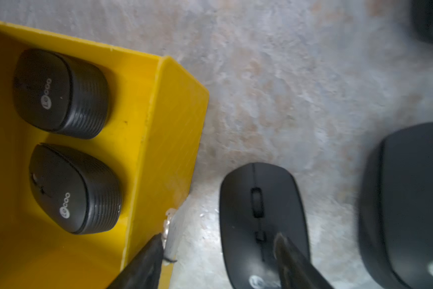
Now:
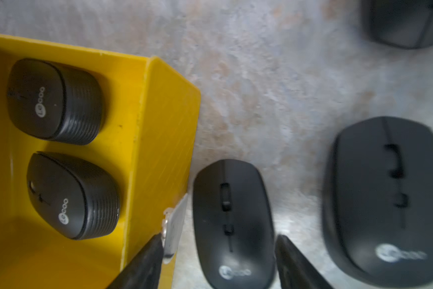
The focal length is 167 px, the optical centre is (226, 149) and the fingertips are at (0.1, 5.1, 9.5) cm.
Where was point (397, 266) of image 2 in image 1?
out of view
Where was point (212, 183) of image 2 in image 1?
[242, 187]
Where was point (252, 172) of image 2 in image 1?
[285, 177]
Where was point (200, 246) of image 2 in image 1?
[227, 252]
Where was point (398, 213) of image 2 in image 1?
out of view
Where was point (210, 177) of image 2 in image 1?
[239, 181]
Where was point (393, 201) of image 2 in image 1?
out of view
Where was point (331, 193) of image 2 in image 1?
[374, 203]
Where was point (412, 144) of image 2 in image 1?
out of view
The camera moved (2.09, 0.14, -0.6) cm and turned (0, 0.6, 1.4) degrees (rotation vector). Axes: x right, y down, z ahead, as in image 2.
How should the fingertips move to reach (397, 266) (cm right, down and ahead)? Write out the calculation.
In image 1: out of view, so can't triangulate
Depth ≈ 9.1 cm
Right of the camera ≈ 9.3 cm
Down from the camera ≈ 5.9 cm
Offset = (right, down, depth) − fingertips = (9.3, 5.9, 9.1) − (0.1, 5.1, 9.5) = (9.2, 0.8, -0.4) cm
Between the fingers? no
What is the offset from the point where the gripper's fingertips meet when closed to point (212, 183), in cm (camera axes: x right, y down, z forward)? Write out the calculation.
In image 1: (242, 187)
Lens distortion: small
With the camera's turn undone = (242, 187) rotated by (0, -0.6, -1.4) degrees = (241, 187)
Disparity in x = 241 − 212 = 29 px
Pixels from centre = 241 − 226 = 15 px
Depth = (focal length × move right − pixels from centre × move ahead) ÷ disparity = (167 × 2.09 − 15 × (-0.6)) ÷ 29 = (349.03 − (-9)) ÷ 29 = 358.03 ÷ 29 = 12.3 cm
Right of the camera ≈ -1.0 cm
Down from the camera ≈ 2.3 cm
Offset = (right, down, depth) − fingertips = (-1.0, 2.3, 12.3) − (0.1, 5.1, 9.5) = (-1.1, -2.8, 2.8) cm
Between the fingers? no
